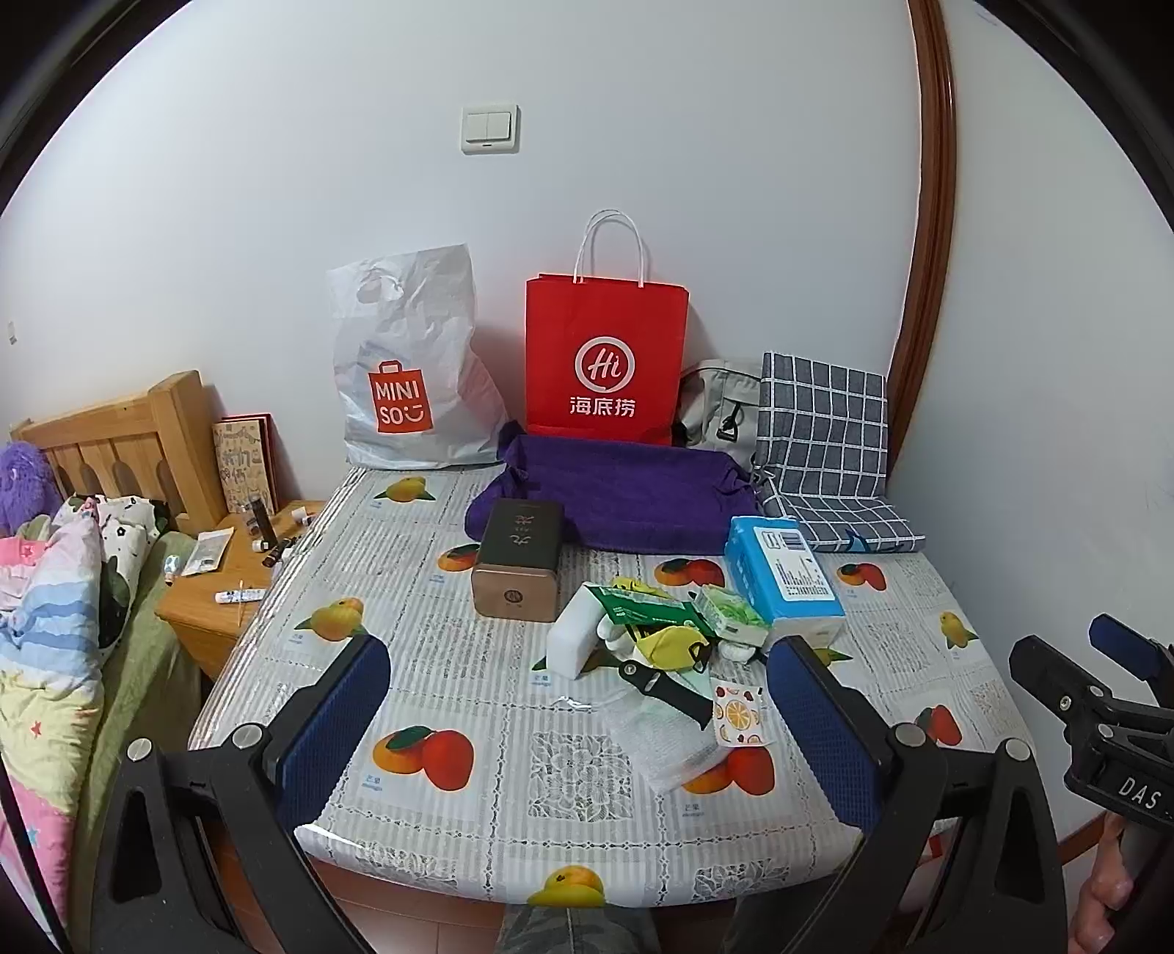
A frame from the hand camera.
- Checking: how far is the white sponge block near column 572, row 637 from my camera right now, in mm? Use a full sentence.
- The depth of the white sponge block near column 572, row 637 is 362 mm.
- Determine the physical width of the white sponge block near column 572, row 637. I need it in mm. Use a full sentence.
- The white sponge block near column 572, row 637 has a width of 39 mm.
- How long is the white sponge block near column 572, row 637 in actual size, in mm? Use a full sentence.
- The span of the white sponge block near column 572, row 637 along its longest direction is 77 mm.
